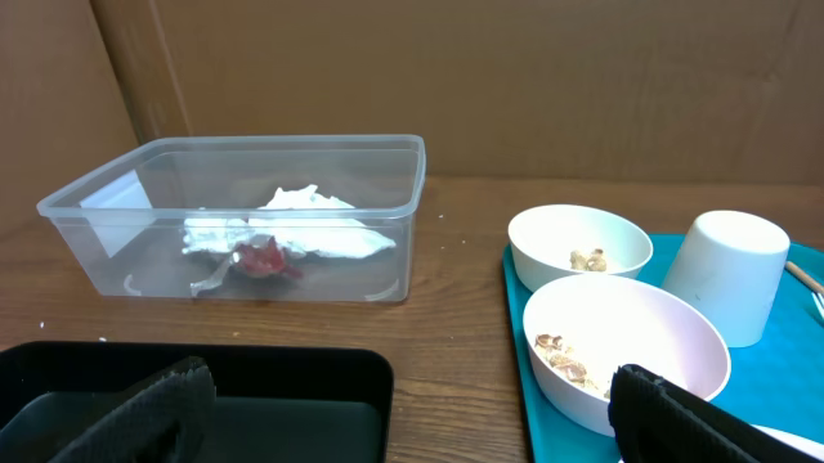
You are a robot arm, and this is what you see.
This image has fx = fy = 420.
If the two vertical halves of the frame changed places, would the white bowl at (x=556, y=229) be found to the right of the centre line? no
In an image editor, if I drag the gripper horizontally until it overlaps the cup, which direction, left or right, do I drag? right
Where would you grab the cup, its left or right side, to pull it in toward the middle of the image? left
